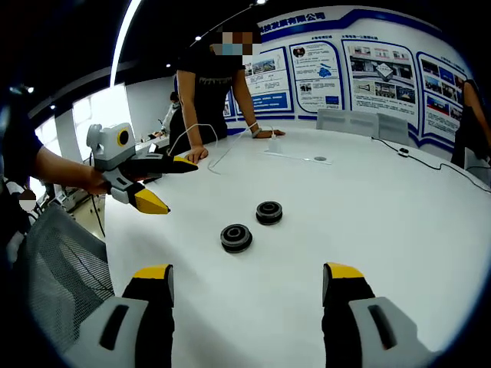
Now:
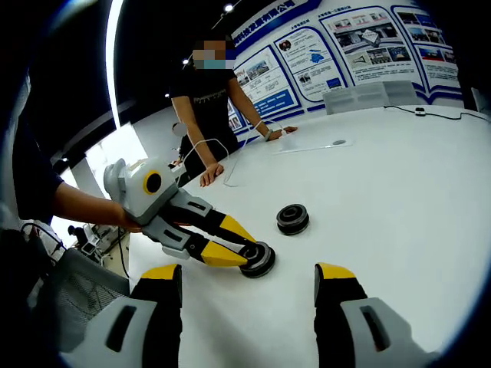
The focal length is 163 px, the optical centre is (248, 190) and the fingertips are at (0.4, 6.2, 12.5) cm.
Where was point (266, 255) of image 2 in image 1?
[246, 236]
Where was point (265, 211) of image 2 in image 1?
[245, 202]
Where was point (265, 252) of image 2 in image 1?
[245, 234]
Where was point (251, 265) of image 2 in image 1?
[231, 241]
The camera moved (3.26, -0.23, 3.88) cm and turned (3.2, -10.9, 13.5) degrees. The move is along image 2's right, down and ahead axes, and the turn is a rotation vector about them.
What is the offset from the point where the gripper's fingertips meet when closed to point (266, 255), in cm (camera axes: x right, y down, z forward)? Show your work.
Match in image 1: (246, 236)
Lens distortion: small
Corrected for the turn = (246, 236) rotated by (-3.2, 10.9, -13.5) degrees = (290, 243)
Disparity in x = 290 − 266 = 24 px
Pixels from centre = 290 − 248 = 42 px
Depth = (focal length × move right − pixels from centre × move ahead) / disparity = (163 × 3.26 − 42 × 3.88) / 24 = (531.38 − 162.96) / 24 = 368.42 / 24 = 15.4 cm
Right of the camera ≈ 1.8 cm
Down from the camera ≈ 6.5 cm
Offset = (right, down, depth) − fingertips = (1.8, 6.5, 15.4) − (0.4, 6.2, 12.5) = (1.4, 0.3, 2.9) cm
Would closing now pinch that exact spot? no
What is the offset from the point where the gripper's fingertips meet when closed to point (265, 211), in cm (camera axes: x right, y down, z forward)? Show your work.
Match in image 1: (245, 202)
Lens distortion: small
Corrected for the turn = (245, 202) rotated by (-3.2, 10.9, -13.5) degrees = (280, 208)
Disparity in x = 280 − 265 = 15 px
Pixels from centre = 280 − 248 = 32 px
Depth = (focal length × move right − pixels from centre × move ahead) / disparity = (163 × 3.26 − 32 × 3.88) / 15 = (531.38 − 124.16) / 15 = 407.22 / 15 = 27.1 cm
Right of the camera ≈ 2.9 cm
Down from the camera ≈ 3.7 cm
Offset = (right, down, depth) − fingertips = (2.9, 3.7, 27.1) − (0.4, 6.2, 12.5) = (2.5, -2.5, 14.6) cm
Would closing now pinch that exact spot? no
